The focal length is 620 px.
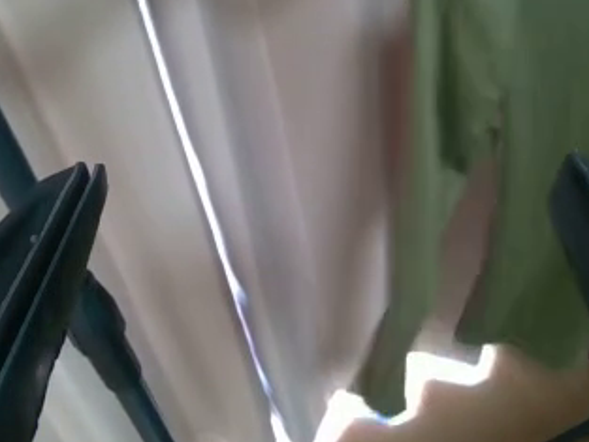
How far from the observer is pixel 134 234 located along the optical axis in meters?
0.612

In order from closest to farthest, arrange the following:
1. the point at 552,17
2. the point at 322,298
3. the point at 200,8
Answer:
the point at 552,17, the point at 200,8, the point at 322,298

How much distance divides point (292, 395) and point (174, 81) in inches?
22.30

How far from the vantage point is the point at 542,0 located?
1.164 feet

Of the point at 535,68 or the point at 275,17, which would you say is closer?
the point at 535,68

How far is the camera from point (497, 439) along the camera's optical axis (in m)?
1.066

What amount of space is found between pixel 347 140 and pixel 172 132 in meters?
0.198

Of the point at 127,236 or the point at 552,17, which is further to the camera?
the point at 127,236

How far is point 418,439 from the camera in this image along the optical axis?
1.077 m

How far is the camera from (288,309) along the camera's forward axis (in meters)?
0.794

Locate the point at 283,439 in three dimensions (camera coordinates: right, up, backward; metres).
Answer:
(-0.018, -0.349, -0.983)

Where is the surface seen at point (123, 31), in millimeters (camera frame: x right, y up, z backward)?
(-133, 148, -469)

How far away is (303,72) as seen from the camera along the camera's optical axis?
23.04 inches

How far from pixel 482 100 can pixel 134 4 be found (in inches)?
10.49

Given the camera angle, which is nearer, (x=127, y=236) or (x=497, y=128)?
(x=497, y=128)

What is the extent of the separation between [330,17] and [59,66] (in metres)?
0.241

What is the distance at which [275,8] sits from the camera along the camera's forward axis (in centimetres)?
53.3

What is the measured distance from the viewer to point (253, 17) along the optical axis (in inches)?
20.91

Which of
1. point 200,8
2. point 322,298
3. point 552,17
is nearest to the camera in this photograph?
point 552,17

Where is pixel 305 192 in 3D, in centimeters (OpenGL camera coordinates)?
(1.3, 3.2, -68.2)

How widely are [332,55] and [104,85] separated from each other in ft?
0.707

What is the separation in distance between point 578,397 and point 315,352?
21.37 inches

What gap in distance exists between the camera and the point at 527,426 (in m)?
1.078
